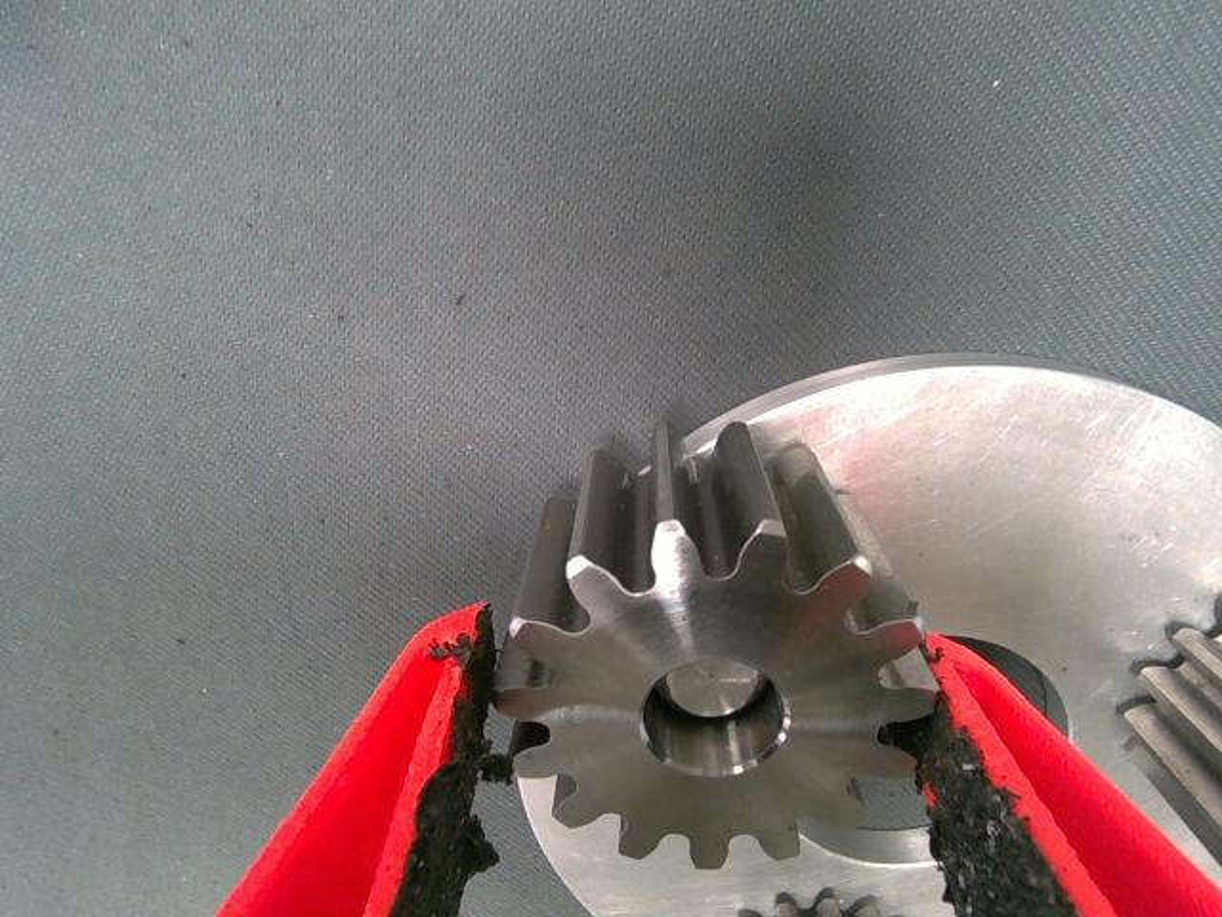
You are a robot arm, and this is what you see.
distance camera the gear seen at <711, 658>
Measure in cm.
about 7.8 centimeters

The gear seen at <711, 658> less wide than 3 centimeters? (yes/no)
no

